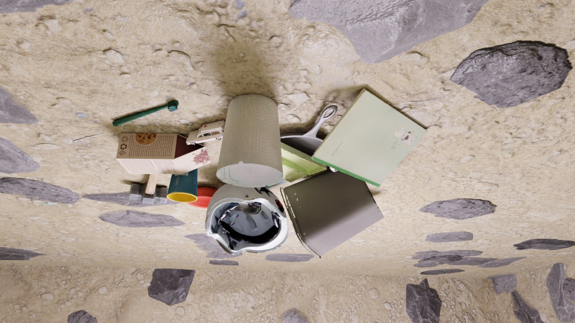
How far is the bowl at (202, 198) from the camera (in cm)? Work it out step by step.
Edges: (208, 186), (196, 207)
True size across the line of sight ≈ 7.8 cm
Size in the image = √((208 - 196)² + (207 - 186)²) = 24 px
Focal length ≈ 410 px
Distance from the camera = focal length × true size / size in the image = 410 × 7.8 / 24 = 133.2 cm
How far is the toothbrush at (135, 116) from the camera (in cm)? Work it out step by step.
Edges: (113, 125), (178, 103)
True size across the line of sight ≈ 15.0 cm
Size in the image = √((178 - 113)² + (125 - 103)²) = 69 px
Distance from the camera = focal length × true size / size in the image = 410 × 15.0 / 69 = 89.1 cm
